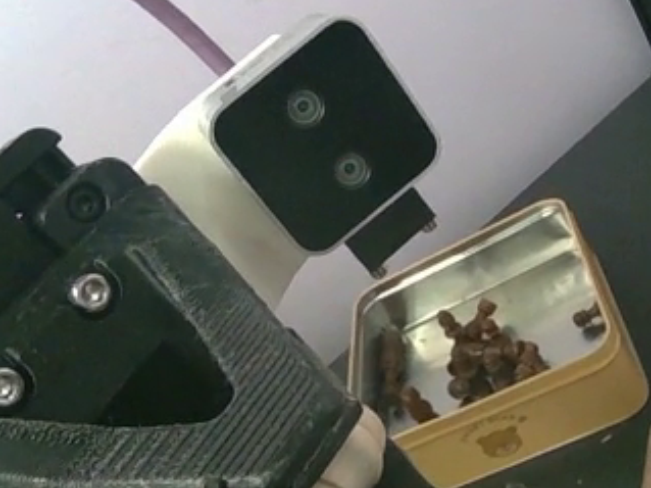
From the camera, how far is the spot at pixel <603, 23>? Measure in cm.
Close to 81.4 cm.
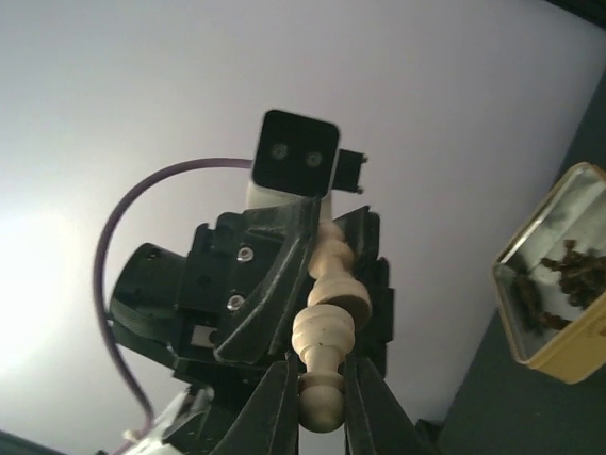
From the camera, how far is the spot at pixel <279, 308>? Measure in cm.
Close to 14.0 cm.
